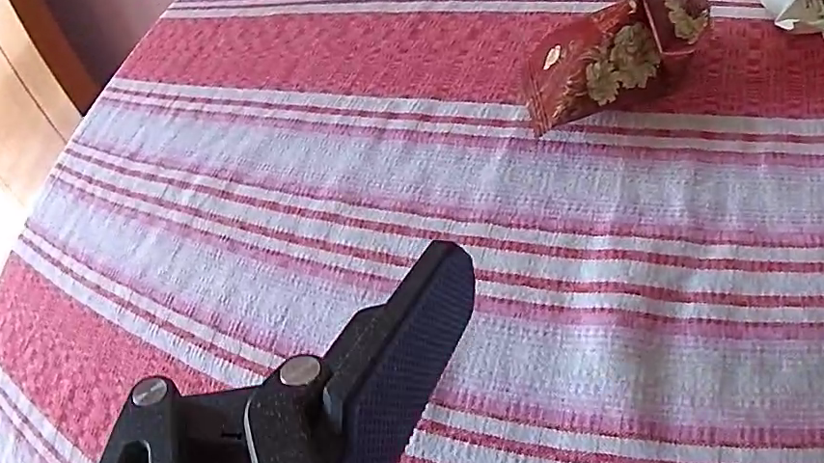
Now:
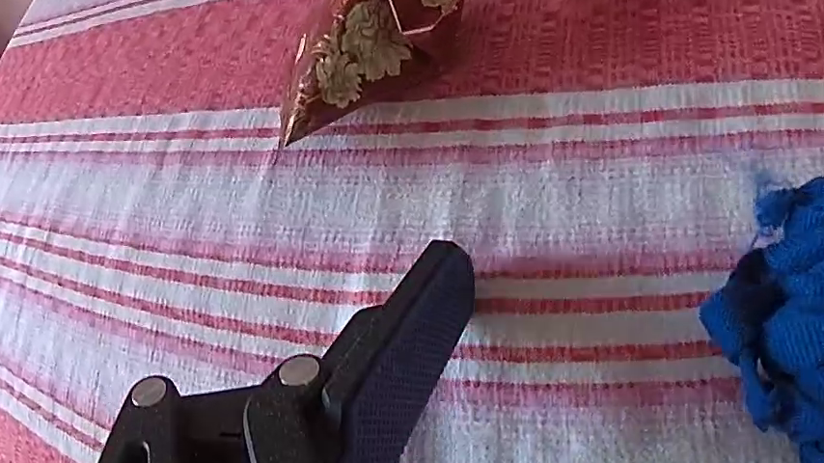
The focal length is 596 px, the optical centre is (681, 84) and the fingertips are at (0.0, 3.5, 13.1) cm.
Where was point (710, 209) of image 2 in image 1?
out of view
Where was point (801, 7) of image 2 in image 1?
out of view
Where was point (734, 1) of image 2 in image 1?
out of view
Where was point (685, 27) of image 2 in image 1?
out of view
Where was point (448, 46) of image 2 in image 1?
[683, 72]
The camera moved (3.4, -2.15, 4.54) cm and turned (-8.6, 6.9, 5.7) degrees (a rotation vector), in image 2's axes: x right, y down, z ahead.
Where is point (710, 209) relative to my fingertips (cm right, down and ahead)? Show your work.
Match in image 1: out of view, so can't triangulate
Depth ≈ 12.5 cm
Right of the camera = (x - centre x) × depth / focal length = (710 - 681) × 12.5 / 596 = 0.6 cm
Down from the camera = (y - centre y) × depth / focal length = (209 - 84) × 12.5 / 596 = 2.6 cm
From the fingertips = (right, down, depth) - fingertips = (0.6, 2.6, 12.5) - (0.0, 3.5, 13.1) = (0.6, -0.9, -0.6) cm
Between the fingers? yes
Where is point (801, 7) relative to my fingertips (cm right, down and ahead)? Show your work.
Match in image 1: out of view, so can't triangulate
Depth ≈ 16.1 cm
Right of the camera = (x - centre x) × depth / focal length = (801 - 681) × 16.1 / 596 = 3.2 cm
Down from the camera = (y - centre y) × depth / focal length = (7 - 84) × 16.1 / 596 = -2.1 cm
From the fingertips = (right, down, depth) - fingertips = (3.2, -2.1, 16.1) - (0.0, 3.5, 13.1) = (3.2, -5.6, 3.0) cm
Between the fingers? no
